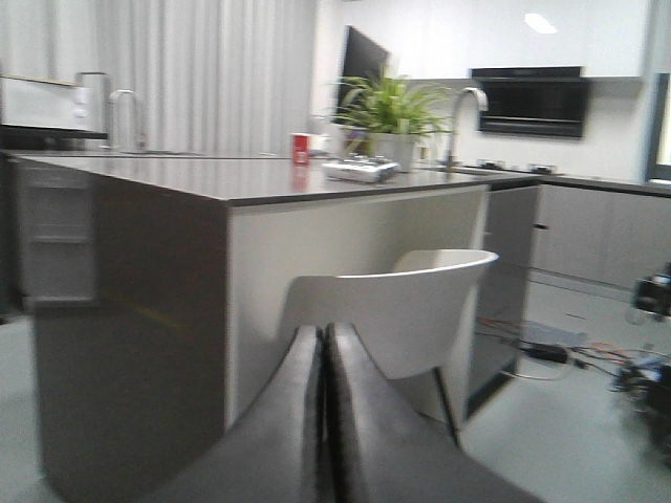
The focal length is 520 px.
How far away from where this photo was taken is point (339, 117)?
1.860 m

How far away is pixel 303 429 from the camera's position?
75 mm

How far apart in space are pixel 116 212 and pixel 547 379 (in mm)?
2089

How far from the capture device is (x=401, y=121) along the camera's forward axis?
5.600 feet

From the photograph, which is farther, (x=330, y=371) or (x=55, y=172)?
(x=55, y=172)

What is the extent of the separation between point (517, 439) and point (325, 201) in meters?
1.373

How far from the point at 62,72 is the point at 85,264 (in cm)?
258.9

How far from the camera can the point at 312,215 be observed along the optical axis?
1332 millimetres

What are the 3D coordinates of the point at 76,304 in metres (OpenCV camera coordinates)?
(-0.569, 0.181, 1.208)

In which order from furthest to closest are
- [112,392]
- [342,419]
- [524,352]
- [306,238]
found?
[524,352] → [306,238] → [112,392] → [342,419]

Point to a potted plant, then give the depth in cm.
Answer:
[393,105], 170.7 cm

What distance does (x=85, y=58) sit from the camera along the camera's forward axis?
3357 millimetres

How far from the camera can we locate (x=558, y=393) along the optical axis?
2252mm

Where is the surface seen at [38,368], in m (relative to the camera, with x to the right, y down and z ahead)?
(-0.755, 0.379, 1.391)

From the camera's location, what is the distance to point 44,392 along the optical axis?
4.540 ft

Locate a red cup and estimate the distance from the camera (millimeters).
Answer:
[300, 148], 1761 millimeters

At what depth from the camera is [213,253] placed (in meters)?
0.877

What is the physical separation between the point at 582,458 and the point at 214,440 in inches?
56.23

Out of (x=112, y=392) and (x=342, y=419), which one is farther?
(x=112, y=392)
